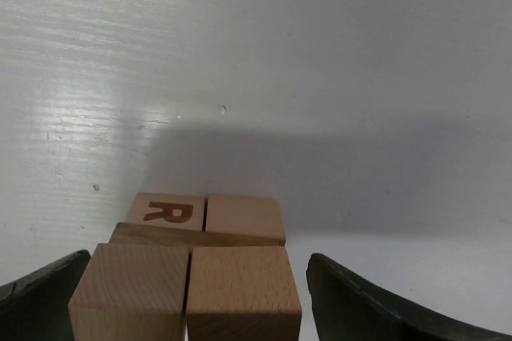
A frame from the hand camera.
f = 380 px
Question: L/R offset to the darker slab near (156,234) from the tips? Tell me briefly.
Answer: Looks like 1.4cm left.

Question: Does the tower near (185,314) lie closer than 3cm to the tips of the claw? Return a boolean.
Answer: false

